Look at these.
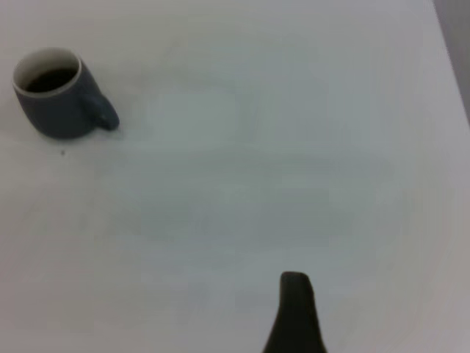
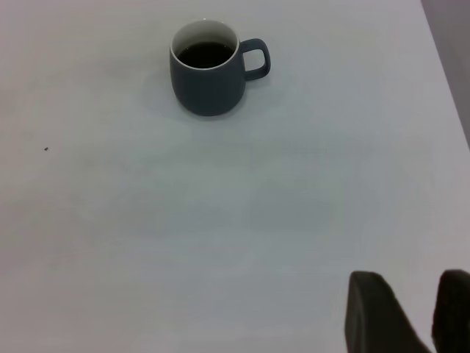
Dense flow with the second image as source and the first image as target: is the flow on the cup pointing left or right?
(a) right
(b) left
b
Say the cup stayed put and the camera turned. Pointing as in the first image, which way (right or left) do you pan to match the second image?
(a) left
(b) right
a
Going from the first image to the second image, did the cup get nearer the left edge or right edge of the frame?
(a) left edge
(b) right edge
b
